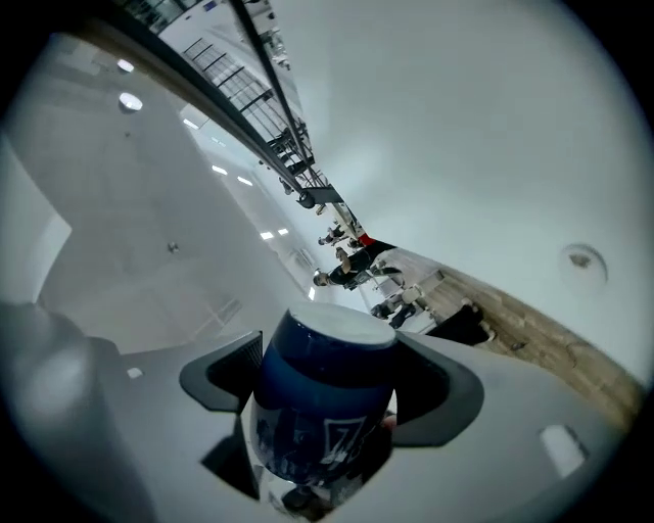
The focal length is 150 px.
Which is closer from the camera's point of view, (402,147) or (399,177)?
(402,147)

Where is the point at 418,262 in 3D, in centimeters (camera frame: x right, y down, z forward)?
(161.0, 4.7, 247.1)

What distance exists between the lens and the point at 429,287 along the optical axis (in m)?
1.86

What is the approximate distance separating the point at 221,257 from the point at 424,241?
328.3 cm

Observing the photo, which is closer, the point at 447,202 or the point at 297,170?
the point at 447,202

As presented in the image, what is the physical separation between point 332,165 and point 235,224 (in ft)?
9.07

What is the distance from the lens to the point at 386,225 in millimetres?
539

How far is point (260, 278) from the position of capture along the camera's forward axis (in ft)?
9.57

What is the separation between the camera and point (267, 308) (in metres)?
3.02

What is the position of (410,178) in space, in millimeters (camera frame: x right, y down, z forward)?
(154, -150, 245)

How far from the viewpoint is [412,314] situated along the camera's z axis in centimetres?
366.6

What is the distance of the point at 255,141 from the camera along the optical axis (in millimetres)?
540

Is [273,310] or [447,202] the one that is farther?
[273,310]

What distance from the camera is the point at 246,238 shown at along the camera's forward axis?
2.78 metres

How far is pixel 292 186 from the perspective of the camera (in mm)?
1362

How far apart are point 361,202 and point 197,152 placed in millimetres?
3851

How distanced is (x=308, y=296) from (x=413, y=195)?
3121 mm

